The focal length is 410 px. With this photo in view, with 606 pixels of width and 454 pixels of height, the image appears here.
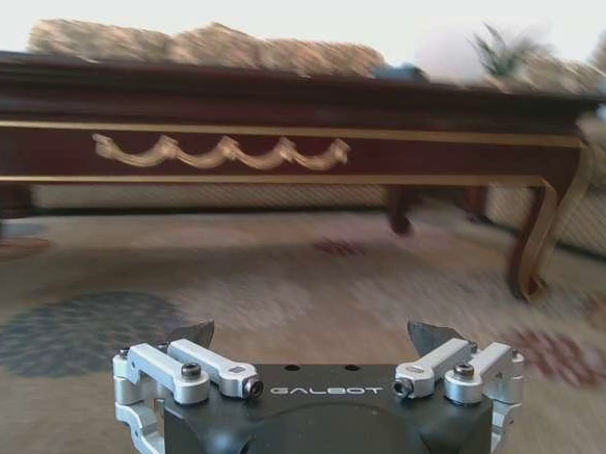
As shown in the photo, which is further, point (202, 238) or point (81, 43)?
point (81, 43)

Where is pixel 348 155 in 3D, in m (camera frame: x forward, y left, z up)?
(0.827, -0.091, 0.144)

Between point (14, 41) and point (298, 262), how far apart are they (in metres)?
2.330

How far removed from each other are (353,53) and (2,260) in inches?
85.87

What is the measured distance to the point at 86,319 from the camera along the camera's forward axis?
85.9 centimetres

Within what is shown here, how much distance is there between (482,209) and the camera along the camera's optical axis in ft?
6.275

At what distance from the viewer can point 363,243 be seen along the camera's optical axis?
1.552 metres

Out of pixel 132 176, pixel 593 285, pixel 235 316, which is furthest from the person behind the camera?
pixel 593 285

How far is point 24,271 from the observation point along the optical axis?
111.3 cm

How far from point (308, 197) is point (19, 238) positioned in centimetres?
121.7

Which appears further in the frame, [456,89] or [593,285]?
[593,285]

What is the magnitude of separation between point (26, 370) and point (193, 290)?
1.383ft

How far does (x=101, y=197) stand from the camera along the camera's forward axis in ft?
5.848

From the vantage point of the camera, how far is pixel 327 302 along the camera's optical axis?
0.998 meters

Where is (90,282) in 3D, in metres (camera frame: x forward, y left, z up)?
(1.066, 0.567, -0.147)

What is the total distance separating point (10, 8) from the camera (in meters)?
2.318

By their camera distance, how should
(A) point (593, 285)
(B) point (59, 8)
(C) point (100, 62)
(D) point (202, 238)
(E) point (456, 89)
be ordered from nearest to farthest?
1. (C) point (100, 62)
2. (E) point (456, 89)
3. (A) point (593, 285)
4. (D) point (202, 238)
5. (B) point (59, 8)

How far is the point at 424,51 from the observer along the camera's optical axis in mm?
2978

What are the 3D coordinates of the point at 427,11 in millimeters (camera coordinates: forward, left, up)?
(2922, -881, 1525)

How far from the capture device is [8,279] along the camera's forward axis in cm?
104.9

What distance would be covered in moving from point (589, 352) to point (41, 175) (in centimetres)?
108.7

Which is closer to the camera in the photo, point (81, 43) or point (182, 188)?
point (182, 188)
